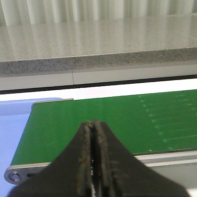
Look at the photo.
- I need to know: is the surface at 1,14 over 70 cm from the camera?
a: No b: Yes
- b
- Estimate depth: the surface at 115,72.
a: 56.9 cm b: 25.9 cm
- a
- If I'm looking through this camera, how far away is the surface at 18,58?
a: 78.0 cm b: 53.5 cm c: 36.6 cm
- b
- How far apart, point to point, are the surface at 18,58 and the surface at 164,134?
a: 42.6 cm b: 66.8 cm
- a
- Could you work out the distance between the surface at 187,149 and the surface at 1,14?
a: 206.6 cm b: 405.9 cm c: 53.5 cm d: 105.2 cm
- d
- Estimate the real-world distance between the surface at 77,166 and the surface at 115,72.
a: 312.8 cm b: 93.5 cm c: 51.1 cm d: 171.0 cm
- c
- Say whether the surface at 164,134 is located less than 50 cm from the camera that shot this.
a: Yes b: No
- a
